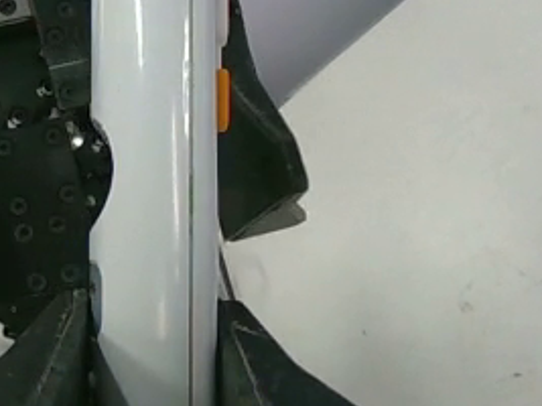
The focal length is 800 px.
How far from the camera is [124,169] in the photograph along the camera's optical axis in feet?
0.396

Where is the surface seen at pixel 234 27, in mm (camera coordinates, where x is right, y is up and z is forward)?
(-10, 46, 210)

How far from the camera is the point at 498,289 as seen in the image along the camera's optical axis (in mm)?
450

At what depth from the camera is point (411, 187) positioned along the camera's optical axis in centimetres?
53.7

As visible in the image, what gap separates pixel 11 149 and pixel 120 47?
4.69 inches

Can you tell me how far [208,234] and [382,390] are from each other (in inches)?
14.14

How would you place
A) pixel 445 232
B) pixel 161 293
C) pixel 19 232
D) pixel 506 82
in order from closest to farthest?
pixel 161 293, pixel 19 232, pixel 445 232, pixel 506 82

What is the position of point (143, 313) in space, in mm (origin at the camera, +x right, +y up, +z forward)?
(-19, -17, 120)

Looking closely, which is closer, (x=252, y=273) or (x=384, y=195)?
(x=384, y=195)

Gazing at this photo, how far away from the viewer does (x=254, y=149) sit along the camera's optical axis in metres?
0.180

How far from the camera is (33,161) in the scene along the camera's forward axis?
23.0 centimetres

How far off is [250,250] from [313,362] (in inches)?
5.03

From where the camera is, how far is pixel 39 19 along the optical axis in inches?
9.19

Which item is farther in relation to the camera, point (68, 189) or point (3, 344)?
point (3, 344)

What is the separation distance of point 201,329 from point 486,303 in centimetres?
35.4

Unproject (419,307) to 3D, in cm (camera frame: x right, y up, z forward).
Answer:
(8.4, -6.1, 47.6)

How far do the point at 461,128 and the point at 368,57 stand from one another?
138 mm

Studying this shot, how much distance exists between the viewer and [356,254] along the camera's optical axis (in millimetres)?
532

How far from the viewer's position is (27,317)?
0.228 meters

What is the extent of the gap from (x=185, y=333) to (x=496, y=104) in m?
0.446

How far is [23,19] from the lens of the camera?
0.779 ft

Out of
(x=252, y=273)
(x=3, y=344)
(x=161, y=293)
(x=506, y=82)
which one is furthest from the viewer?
(x=252, y=273)

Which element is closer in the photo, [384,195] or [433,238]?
[433,238]
